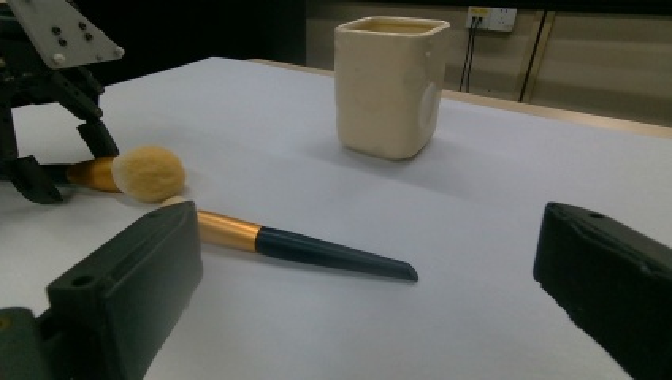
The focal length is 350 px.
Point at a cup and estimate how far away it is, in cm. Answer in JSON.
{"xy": [390, 48], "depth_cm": 25.6}
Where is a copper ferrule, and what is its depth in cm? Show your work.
Position in the image: (230, 233)
Edge pixels: (223, 244), (230, 217)
Apparent size = sqrt((230 - 223)**2 + (244 - 217)**2) = 28 px
Physical size ~ 1.8 cm
Depth = focal length * physical size / apparent size = 350 * 1.8 / 28 = 22.5 cm
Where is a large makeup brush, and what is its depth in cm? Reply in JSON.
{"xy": [143, 173], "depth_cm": 24.9}
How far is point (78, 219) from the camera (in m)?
0.25
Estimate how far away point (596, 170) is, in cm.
29.2
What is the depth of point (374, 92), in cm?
28.1
